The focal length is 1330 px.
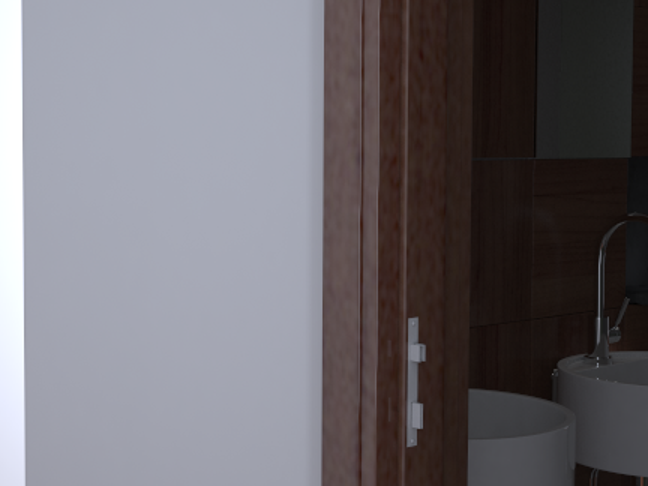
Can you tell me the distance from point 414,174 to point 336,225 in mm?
100

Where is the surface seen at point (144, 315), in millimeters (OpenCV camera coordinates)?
(-240, 97, 1779)

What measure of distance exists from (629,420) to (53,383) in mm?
1073

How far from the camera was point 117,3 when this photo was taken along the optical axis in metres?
1.79

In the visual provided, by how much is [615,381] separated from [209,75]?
115 cm

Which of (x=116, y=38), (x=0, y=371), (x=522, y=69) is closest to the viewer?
(x=116, y=38)

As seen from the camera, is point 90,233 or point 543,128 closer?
point 90,233

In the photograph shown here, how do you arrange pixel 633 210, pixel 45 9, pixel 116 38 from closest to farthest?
pixel 116 38 → pixel 45 9 → pixel 633 210

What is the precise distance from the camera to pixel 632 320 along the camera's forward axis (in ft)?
9.46

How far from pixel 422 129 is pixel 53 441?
0.87m

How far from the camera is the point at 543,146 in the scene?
104 inches

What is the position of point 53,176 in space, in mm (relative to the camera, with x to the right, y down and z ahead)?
(-397, -98, 1935)

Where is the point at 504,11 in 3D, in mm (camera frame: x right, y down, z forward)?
(344, -442, 2539)

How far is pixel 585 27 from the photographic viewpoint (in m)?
2.71

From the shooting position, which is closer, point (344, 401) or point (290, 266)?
point (344, 401)

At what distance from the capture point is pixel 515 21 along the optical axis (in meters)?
2.56

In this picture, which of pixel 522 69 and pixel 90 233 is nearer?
pixel 90 233

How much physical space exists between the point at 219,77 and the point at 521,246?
44.4 inches

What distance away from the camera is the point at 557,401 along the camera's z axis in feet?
8.62

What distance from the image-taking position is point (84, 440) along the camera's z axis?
1.90m

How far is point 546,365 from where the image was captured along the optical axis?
106 inches

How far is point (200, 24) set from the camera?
166 cm

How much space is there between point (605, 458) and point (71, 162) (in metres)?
1.17
